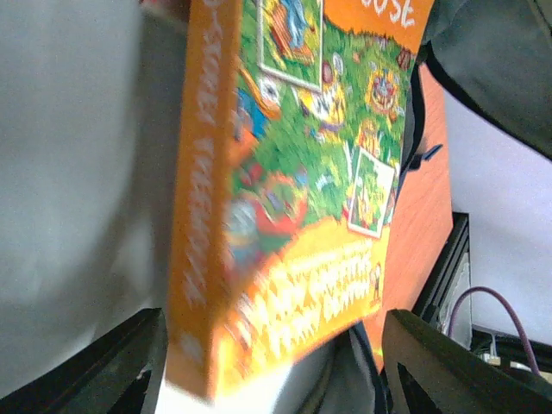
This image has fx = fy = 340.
Prompt: From the camera's point of view, which is nearer: the surface at x=415, y=386 or the surface at x=360, y=224? Tell me briefly.
Response: Going with the surface at x=415, y=386.

Prompt: From the camera's point of view, which is nearer: the surface at x=495, y=166 or the surface at x=116, y=323? Tell me briefly.
Response: Going with the surface at x=116, y=323.

Prompt: From the camera's point of view, which is nearer: the surface at x=400, y=84 or the surface at x=154, y=395? Tell me briefly.
Response: Going with the surface at x=154, y=395.

Prompt: From the camera's point of view, is the surface at x=210, y=154 more than 8 inches away?
Response: No.

Prompt: how far apart the surface at x=415, y=386 and the surface at x=360, y=224
Use inches. Answer in a sentence.
Response: I'd say 3.5 inches.

